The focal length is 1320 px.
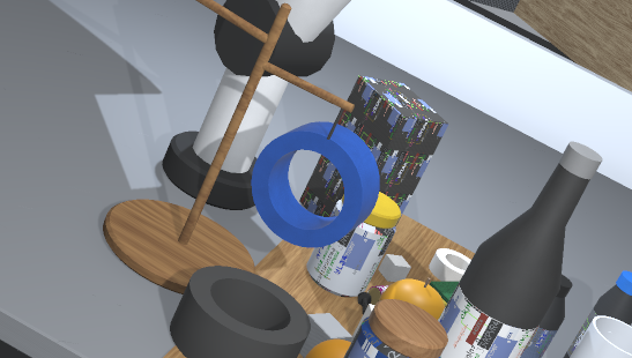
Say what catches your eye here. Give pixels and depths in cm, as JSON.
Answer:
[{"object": "bottle", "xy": [499, 305], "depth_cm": 108.4}]

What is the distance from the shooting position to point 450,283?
1.424 meters

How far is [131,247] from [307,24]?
29.9cm

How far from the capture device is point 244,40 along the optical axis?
135.9 centimetres

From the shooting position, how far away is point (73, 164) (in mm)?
1364

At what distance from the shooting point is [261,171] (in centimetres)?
123.2

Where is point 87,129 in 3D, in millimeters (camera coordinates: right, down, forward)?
(-251, -54, 1452)

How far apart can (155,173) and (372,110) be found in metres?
0.244

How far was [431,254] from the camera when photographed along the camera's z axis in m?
1.543

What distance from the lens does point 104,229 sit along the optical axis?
1253 mm

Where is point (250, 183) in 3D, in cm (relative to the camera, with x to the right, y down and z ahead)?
(-7.1, 0.4, 142.1)

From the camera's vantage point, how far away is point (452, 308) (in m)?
1.117

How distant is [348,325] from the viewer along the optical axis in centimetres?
130.5
